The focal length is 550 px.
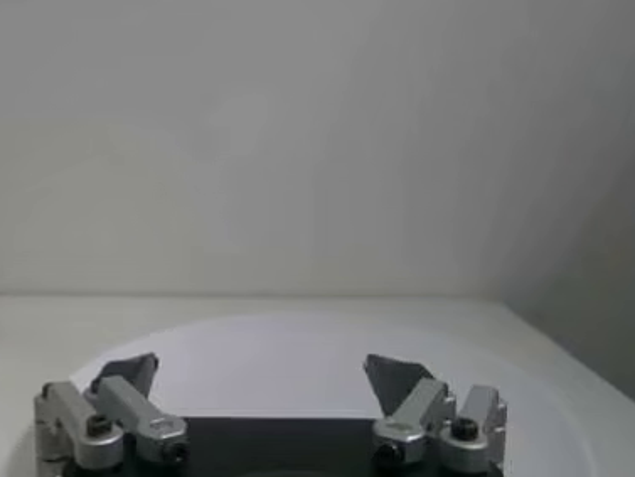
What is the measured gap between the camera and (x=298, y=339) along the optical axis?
0.47m

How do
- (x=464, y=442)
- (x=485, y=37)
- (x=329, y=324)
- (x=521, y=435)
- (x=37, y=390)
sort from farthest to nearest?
(x=485, y=37) → (x=329, y=324) → (x=37, y=390) → (x=521, y=435) → (x=464, y=442)

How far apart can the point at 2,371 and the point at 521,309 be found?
556mm

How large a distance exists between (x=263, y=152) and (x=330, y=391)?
293mm

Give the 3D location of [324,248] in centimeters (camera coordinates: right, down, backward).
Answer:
(0.5, 1.1, -64.0)

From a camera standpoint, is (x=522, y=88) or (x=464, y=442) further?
(x=522, y=88)

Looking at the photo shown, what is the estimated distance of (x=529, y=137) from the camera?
2.083 feet

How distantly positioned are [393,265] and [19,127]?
45.5 cm

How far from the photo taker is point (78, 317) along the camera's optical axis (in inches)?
21.57

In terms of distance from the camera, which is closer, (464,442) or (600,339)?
(464,442)

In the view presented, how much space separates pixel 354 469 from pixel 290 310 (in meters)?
0.46

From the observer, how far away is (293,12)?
0.58 meters

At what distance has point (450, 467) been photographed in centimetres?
15.2

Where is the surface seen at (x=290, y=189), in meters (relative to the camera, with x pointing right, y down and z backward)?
(-0.032, -0.055, -0.622)

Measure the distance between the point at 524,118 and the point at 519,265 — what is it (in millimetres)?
164

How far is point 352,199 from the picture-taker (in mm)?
631

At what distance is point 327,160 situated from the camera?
0.62 m

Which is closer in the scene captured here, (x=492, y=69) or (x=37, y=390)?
(x=37, y=390)

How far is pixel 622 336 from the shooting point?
69.7 cm

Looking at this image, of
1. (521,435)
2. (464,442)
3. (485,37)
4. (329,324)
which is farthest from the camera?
(485,37)

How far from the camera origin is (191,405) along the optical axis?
381 mm

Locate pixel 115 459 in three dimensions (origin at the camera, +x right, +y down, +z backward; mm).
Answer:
(-52, 57, -137)

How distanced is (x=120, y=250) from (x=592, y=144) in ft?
1.76
